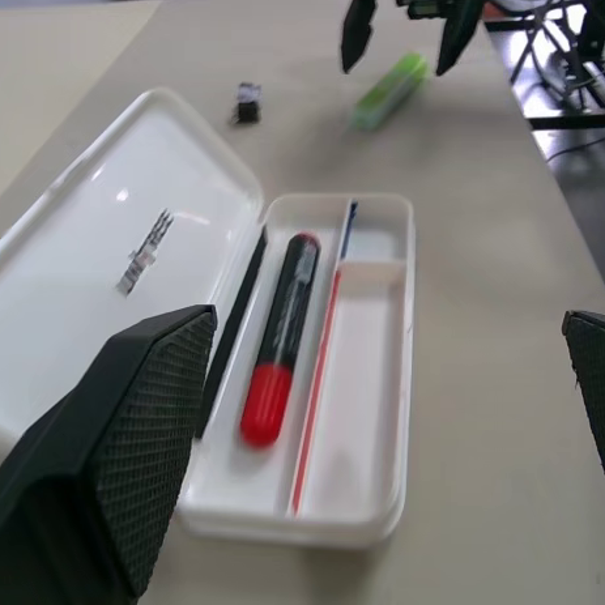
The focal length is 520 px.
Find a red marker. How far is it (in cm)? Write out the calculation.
Position in the image: (276, 358)
Opposite edges: (263, 337), (299, 345)
Size in pixels = √((299 − 263)² + (345 − 337)²) = 37 px
Physical size ≈ 1.7 cm
Depth = focal length × physical size / size in pixels = 520 × 1.7 / 37 = 23.9 cm
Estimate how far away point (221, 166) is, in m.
0.295
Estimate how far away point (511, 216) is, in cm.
30.9
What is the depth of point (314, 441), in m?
0.212
